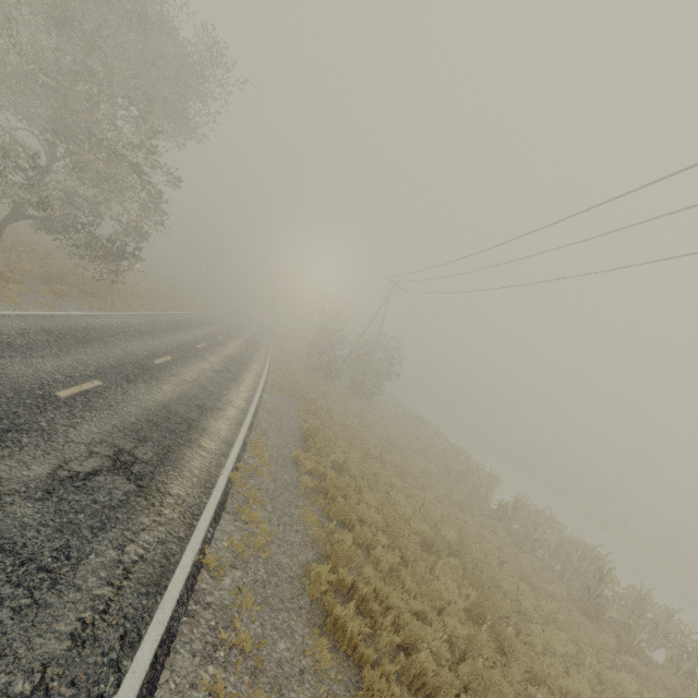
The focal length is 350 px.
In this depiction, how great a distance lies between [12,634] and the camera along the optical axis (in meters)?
3.12

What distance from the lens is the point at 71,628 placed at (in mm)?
3410

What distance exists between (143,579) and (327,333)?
32.1 m

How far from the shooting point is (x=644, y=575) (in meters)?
26.7

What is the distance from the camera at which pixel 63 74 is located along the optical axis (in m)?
12.8

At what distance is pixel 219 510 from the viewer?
21.4 ft

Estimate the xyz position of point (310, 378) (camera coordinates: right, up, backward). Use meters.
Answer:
(-3.06, -2.37, -27.61)

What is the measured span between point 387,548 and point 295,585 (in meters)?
3.69

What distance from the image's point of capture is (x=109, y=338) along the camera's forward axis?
11.8 meters

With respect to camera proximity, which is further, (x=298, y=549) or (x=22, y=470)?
(x=298, y=549)

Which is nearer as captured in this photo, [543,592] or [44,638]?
[44,638]

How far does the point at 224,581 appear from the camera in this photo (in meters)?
5.14

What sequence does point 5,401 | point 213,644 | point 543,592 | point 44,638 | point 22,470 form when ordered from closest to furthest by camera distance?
1. point 44,638
2. point 213,644
3. point 22,470
4. point 5,401
5. point 543,592

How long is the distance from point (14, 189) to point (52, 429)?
41.3 feet

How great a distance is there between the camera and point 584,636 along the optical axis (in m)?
9.37

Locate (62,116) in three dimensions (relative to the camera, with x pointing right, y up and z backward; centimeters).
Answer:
(-1106, 900, -1348)

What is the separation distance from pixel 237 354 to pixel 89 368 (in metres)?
12.3

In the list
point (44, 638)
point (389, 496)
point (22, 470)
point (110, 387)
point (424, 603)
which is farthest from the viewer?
point (389, 496)

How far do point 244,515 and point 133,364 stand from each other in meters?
6.50

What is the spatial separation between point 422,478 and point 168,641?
46.8 feet

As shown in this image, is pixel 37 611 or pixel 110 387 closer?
pixel 37 611
